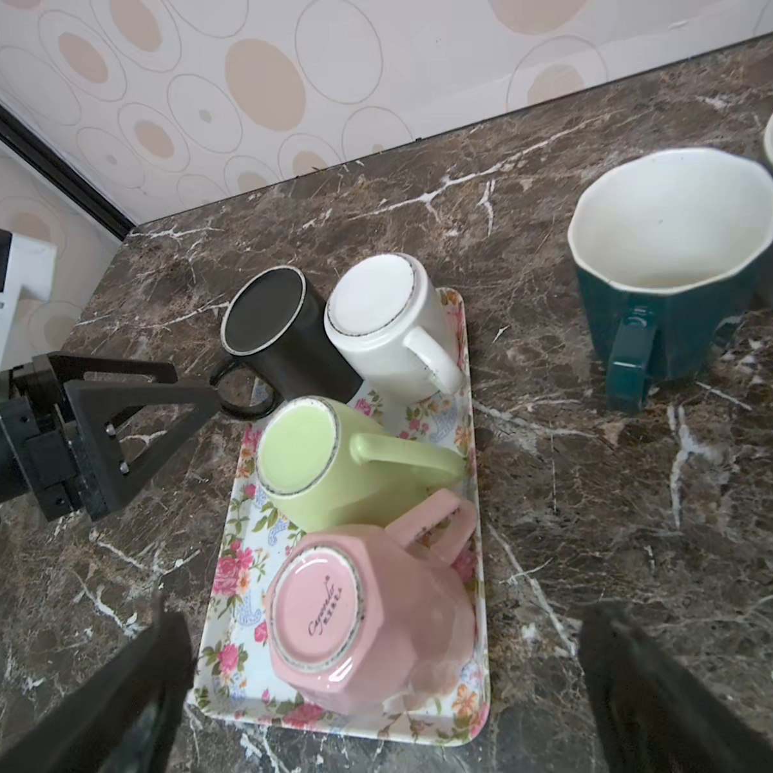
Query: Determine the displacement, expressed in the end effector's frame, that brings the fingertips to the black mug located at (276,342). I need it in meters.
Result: left: 0.081, down: 0.024 and forward: 0.222
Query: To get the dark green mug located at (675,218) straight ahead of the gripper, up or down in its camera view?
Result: up
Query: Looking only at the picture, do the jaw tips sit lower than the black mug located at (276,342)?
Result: yes
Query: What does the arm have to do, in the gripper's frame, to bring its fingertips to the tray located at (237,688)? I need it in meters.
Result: left: 0.108, down: 0.228 and forward: 0.120
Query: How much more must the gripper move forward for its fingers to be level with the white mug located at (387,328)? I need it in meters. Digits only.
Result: 0.208
